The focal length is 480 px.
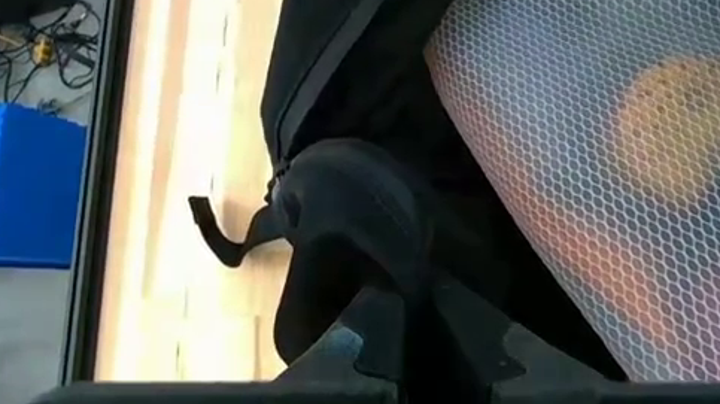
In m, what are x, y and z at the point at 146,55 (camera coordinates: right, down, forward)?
(-0.203, -0.139, 0.460)

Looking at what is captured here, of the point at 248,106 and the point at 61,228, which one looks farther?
the point at 61,228

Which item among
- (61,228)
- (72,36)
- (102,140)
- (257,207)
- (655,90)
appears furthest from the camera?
(72,36)

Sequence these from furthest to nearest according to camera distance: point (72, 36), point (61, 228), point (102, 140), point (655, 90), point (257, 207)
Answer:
point (72, 36)
point (61, 228)
point (102, 140)
point (257, 207)
point (655, 90)

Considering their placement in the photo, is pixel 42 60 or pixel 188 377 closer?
pixel 188 377

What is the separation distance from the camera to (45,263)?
1378 mm

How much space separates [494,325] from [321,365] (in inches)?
1.11

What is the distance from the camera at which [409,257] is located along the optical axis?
0.320 feet

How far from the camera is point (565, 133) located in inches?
6.77

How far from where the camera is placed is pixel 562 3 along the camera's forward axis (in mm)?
176

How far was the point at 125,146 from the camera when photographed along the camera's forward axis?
455 mm

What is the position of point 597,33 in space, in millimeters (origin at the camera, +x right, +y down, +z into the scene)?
(86, -61, 172)

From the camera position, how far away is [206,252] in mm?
385

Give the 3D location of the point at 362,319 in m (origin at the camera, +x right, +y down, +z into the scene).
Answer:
(0.000, 0.018, 0.074)

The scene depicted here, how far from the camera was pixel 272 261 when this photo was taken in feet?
1.16

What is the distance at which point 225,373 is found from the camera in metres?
0.36

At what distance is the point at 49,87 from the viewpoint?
217.9 cm

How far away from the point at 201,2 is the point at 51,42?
224.8 centimetres

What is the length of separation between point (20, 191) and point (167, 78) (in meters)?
1.12

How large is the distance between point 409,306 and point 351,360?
2.7cm

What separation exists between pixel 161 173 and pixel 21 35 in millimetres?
2534

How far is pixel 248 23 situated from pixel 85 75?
2.01 m

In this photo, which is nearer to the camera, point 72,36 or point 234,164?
point 234,164
